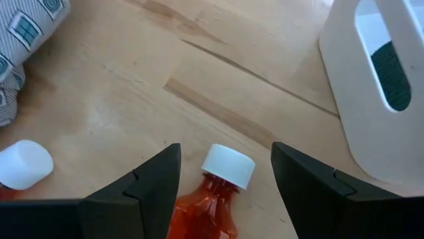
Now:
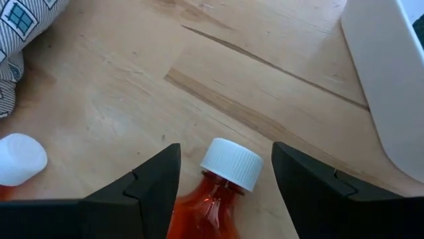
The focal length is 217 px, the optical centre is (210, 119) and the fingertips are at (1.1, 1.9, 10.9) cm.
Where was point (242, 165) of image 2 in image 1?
[237, 167]
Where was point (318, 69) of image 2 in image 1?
[300, 82]
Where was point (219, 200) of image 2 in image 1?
[218, 197]
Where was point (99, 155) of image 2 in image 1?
[103, 159]
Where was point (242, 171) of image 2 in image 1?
[237, 172]
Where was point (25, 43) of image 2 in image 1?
[30, 53]
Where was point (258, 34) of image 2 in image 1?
[249, 49]
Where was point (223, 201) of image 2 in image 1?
[222, 198]
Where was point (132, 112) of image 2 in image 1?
[134, 119]
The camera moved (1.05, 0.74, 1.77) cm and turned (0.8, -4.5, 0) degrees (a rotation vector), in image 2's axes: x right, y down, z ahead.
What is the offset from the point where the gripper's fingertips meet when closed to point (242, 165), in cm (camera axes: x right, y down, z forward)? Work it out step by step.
In image 1: (237, 167)
Lens distortion: small
Corrected for the turn = (237, 167) rotated by (-0.8, 4.5, 0) degrees = (255, 171)
Shift in x = 255 − 242 = 13 px
Pixels from centre = 255 − 210 = 45 px
Depth = (focal length × move right − pixels from centre × move ahead) ÷ shift = (217 × 1.05 − 45 × 1.77) ÷ 13 = (227.85 − 79.65) ÷ 13 = 148.2 ÷ 13 = 11.4 cm
Right of the camera = (x − centre x) × depth ÷ focal length = (242 − 210) × 11.4 ÷ 217 = 1.7 cm
Down from the camera = (y − centre y) × depth ÷ focal length = (165 − 119) × 11.4 ÷ 217 = 2.4 cm
Offset = (right, down, depth) − fingertips = (1.7, 2.4, 11.4) − (1.1, 1.9, 10.9) = (0.6, 0.5, 0.5) cm
Would the fingertips close on that exact spot? yes
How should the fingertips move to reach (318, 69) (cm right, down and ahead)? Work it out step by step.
In image 1: (300, 82)
Lens distortion: small
Corrected for the turn = (300, 82) rotated by (-0.8, 4.5, 0) degrees = (320, 84)
Shift in y = 84 − 69 = 15 px
Pixels from centre = 84 − 119 = -35 px
Depth = (focal length × move down − pixels from centre × move ahead) ÷ shift = (217 × 0.74 − (-35) × 1.77) ÷ 15 = (160.58 − (-61.95)) ÷ 15 = 222.53 ÷ 15 = 14.8 cm
Right of the camera = (x − centre x) × depth ÷ focal length = (318 − 210) × 14.8 ÷ 217 = 7.4 cm
Down from the camera = (y − centre y) × depth ÷ focal length = (69 − 119) × 14.8 ÷ 217 = -3.4 cm
Offset = (right, down, depth) − fingertips = (7.4, -3.4, 14.8) − (1.1, 1.9, 10.9) = (6.3, -5.3, 3.9) cm
Would the fingertips close on that exact spot? no
